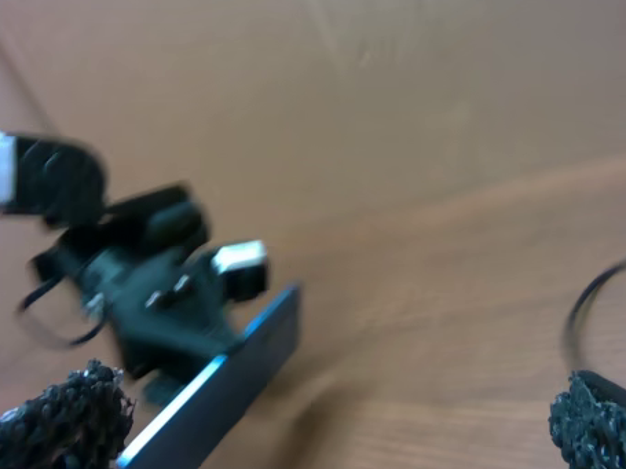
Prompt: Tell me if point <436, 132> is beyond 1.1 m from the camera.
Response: no

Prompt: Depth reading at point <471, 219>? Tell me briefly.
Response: I'd say 0.528 m.

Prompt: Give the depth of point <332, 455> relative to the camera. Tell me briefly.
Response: Close to 0.329 m.

